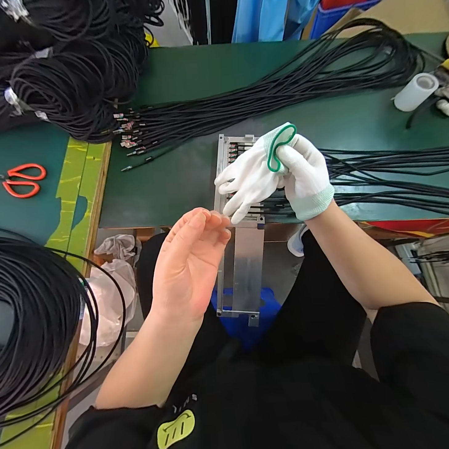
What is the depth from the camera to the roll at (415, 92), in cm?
42.8
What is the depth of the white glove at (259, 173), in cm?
30.2
